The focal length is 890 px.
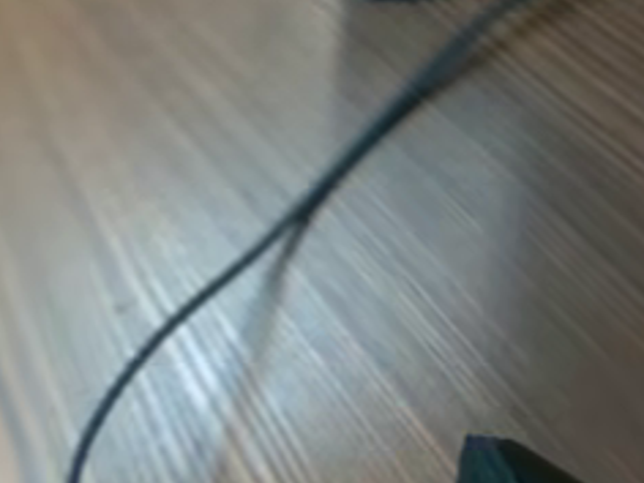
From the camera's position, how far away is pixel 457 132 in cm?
25.6

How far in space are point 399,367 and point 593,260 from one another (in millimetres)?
60

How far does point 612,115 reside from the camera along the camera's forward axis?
0.762ft

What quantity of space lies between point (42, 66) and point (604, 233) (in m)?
0.249

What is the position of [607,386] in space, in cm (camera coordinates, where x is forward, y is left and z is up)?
(23.0, -6.4, -3.3)

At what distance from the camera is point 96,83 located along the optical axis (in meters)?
0.350

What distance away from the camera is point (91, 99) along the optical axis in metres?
0.352

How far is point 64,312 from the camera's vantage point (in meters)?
0.353

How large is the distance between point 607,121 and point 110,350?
0.193 m

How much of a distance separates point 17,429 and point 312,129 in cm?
18.9

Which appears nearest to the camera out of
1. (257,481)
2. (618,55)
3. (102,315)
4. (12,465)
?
(618,55)

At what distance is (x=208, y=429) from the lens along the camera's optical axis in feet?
0.990

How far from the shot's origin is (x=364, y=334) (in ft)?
0.883

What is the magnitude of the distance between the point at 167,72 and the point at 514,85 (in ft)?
0.442

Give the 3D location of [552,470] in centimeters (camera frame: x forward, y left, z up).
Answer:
(9.2, -2.1, -2.1)

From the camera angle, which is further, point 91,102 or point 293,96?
point 91,102

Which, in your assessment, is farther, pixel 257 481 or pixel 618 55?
pixel 257 481

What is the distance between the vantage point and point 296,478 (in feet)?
0.917

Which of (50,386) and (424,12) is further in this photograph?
(50,386)

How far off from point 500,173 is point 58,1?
8.70 inches

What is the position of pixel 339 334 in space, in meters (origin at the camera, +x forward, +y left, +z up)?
(0.274, -0.004, -0.027)

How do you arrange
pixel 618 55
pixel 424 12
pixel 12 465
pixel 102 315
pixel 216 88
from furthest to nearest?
pixel 12 465
pixel 102 315
pixel 216 88
pixel 424 12
pixel 618 55

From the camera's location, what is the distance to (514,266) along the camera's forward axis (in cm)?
24.4
